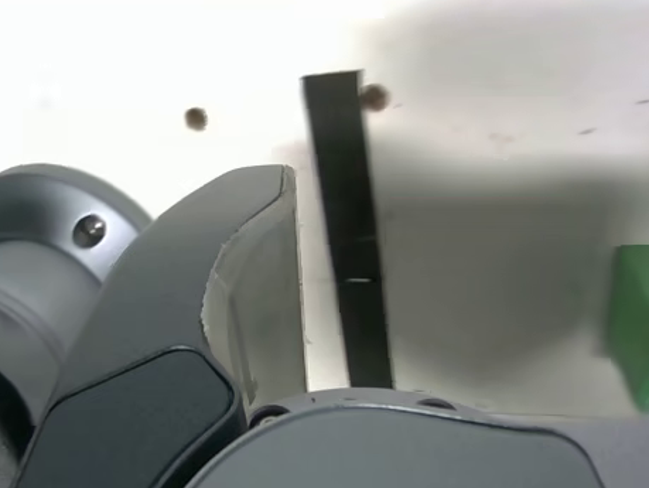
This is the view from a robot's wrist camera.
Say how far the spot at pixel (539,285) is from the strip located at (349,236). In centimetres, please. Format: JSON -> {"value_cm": 7.2}
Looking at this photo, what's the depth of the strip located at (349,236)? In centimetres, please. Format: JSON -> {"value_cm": 21.1}
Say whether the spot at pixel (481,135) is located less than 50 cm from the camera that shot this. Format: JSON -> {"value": true}
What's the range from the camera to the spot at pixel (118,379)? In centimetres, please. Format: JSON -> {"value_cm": 7.1}
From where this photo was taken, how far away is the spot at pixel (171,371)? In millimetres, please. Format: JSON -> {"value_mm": 71}
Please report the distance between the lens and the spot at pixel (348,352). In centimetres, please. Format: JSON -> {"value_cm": 23.9}
